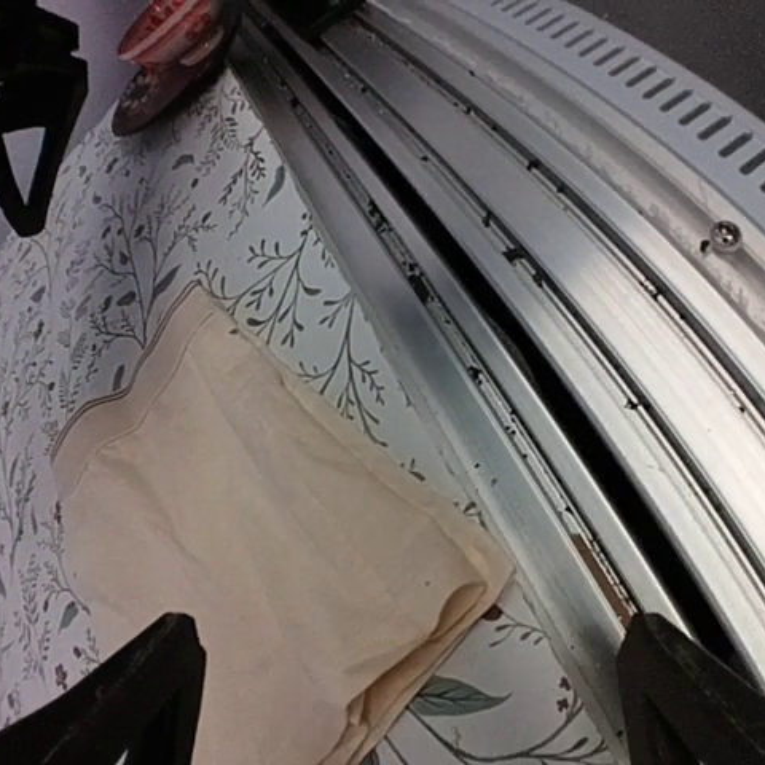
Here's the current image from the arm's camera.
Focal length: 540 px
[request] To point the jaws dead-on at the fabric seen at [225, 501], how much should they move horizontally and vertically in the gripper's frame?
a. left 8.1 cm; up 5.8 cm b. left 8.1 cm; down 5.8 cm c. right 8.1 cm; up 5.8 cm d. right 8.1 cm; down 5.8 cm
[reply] b
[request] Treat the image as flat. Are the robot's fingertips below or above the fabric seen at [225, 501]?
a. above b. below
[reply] b
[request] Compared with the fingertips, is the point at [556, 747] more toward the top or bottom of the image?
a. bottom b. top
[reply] a
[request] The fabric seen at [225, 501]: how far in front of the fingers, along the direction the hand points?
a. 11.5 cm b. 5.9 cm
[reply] a
